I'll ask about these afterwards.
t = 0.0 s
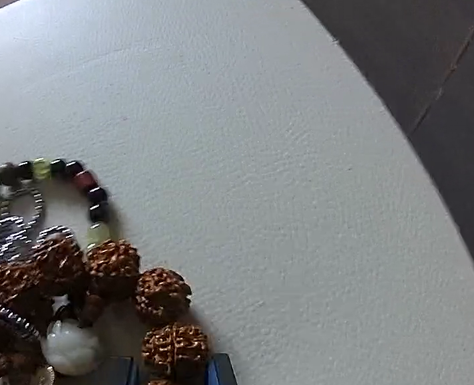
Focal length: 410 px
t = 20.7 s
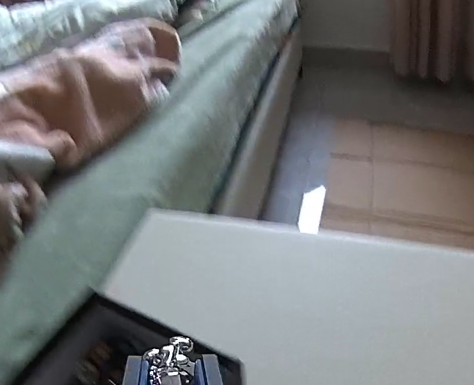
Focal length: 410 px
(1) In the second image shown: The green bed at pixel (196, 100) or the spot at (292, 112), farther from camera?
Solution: the spot at (292, 112)
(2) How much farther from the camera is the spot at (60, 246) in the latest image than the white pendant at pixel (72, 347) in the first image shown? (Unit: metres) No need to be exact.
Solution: 0.24 m
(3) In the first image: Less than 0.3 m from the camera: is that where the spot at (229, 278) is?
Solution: yes
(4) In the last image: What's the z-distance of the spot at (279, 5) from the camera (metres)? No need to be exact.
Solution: 1.06 m
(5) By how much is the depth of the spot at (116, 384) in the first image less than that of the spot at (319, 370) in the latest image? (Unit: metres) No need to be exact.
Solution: 0.14 m
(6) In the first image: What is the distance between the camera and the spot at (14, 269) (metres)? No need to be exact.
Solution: 0.11 m
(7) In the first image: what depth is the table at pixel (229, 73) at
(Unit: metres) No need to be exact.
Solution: 0.17 m
